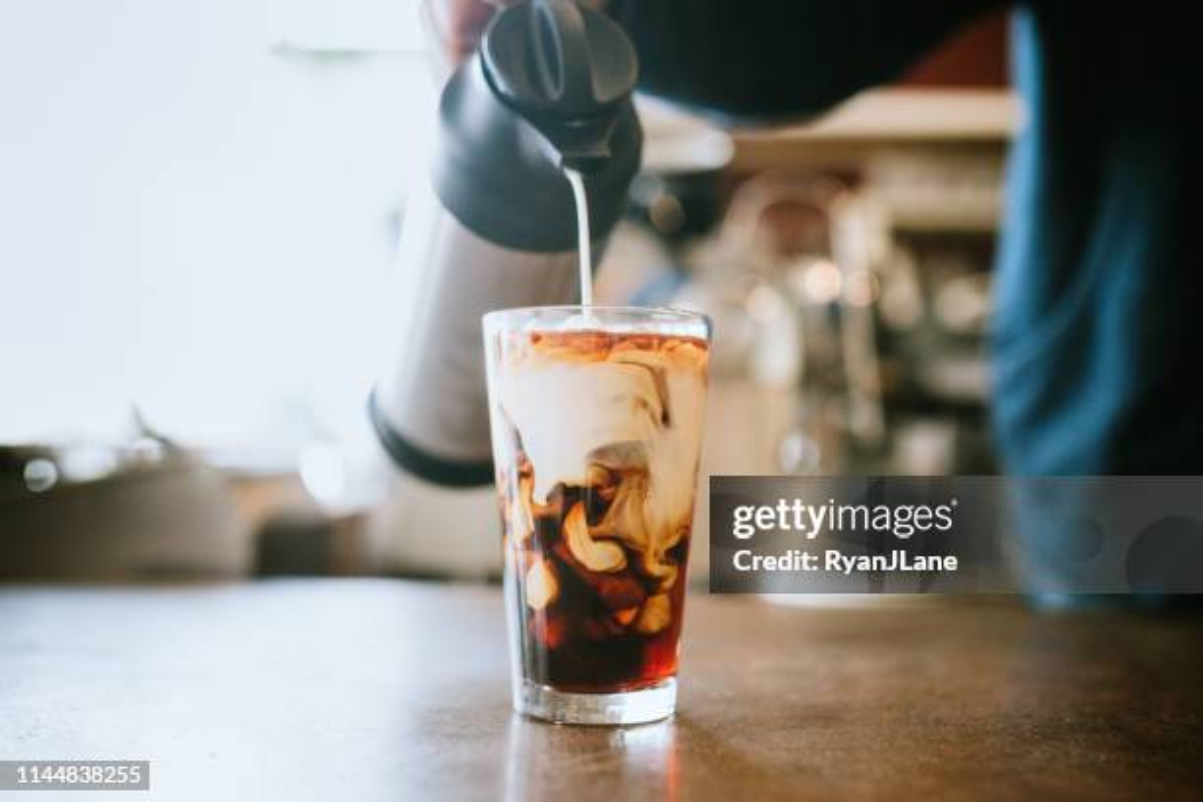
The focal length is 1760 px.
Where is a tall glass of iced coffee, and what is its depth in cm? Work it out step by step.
Position in the image: (594, 500)
Edge pixels: (594, 720), (598, 307)
Size in the image = √((598 - 594)² + (720 - 307)²) = 413 px
Real size ≈ 14.8 cm
Depth = focal length × real size / size in the image = 1760 × 14.8 / 413 = 63.1 cm
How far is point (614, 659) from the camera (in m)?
0.634
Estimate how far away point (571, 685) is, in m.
0.637
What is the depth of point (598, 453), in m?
0.626
